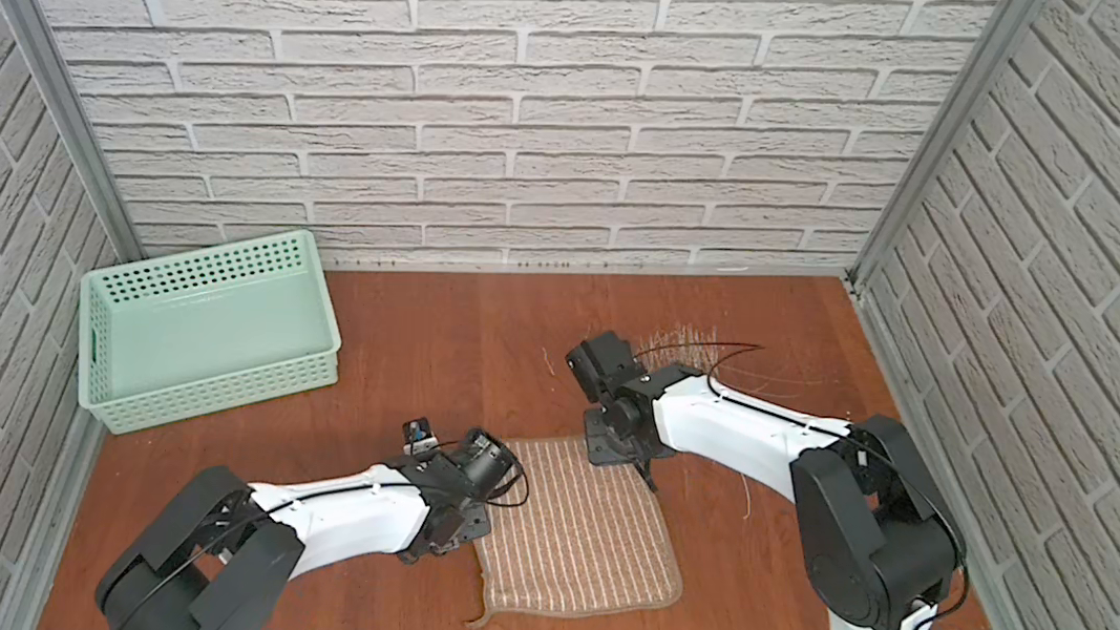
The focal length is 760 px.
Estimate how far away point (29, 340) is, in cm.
96.6
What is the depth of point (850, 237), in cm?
122.2
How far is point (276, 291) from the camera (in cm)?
120.0
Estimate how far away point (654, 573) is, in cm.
91.0
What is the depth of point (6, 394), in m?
0.919
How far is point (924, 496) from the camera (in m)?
0.540
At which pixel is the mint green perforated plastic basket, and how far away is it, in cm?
(238, 323), 117.9 cm
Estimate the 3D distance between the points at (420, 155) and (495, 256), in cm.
23.1
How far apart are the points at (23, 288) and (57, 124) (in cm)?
23.6
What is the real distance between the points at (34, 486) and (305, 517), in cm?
63.7
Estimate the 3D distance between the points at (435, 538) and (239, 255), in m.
0.648
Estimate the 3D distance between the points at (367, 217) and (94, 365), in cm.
44.9
